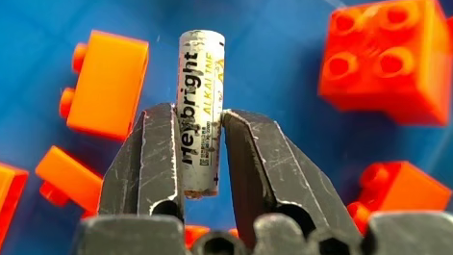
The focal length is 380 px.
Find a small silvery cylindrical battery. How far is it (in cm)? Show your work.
Location: (201, 103)
Endpoints: (195, 197), (202, 30)
Apparent size = √((202 − 195)² + (197 − 30)²) = 167 px
True size ≈ 4.9 cm
Distance from the camera = focal length × true size / apparent size = 380 × 4.9 / 167 = 11.1 cm
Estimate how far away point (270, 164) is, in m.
0.075
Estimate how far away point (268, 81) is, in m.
0.158
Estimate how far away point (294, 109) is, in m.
0.156
